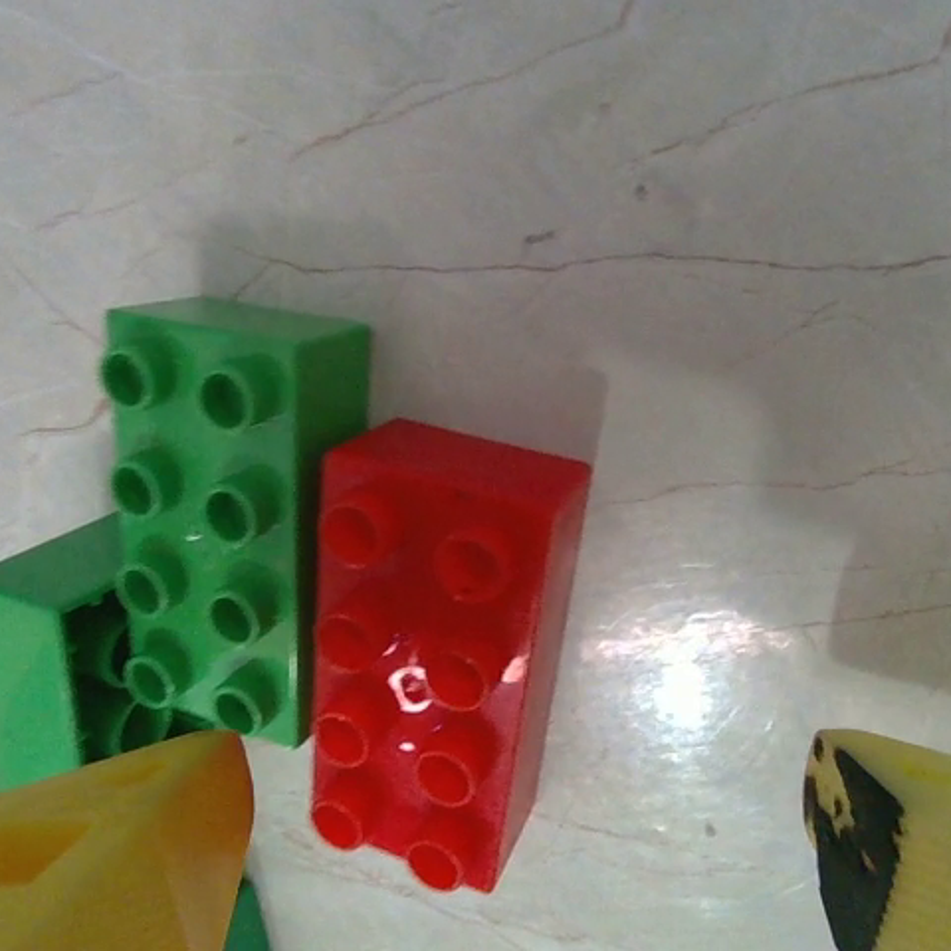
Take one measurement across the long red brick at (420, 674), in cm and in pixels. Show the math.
Actual span ~ 6.4 cm
Endpoints: (390, 852), (463, 434)
Span in the image = sqrt((463 - 390)**2 + (852 - 434)**2) = 424 px
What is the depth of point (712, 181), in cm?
9.3
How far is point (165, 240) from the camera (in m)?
0.122
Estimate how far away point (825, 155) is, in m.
0.088
